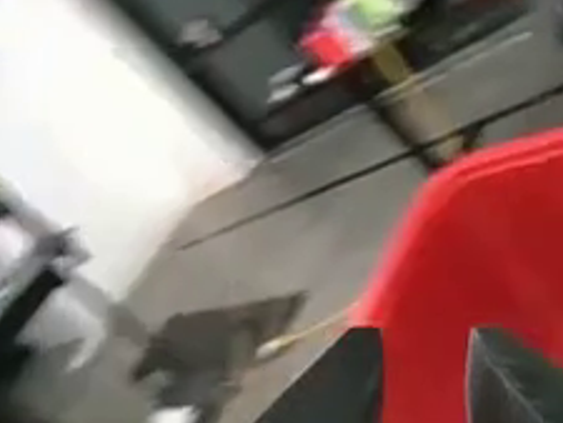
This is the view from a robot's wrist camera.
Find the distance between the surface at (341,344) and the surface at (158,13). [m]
about 5.375m
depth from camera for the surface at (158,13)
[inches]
about 207.1in
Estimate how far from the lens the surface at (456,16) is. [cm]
about 226.9cm
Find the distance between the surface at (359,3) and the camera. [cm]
about 264.3cm
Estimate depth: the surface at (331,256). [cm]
about 359.7cm
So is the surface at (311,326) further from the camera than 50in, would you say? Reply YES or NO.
YES
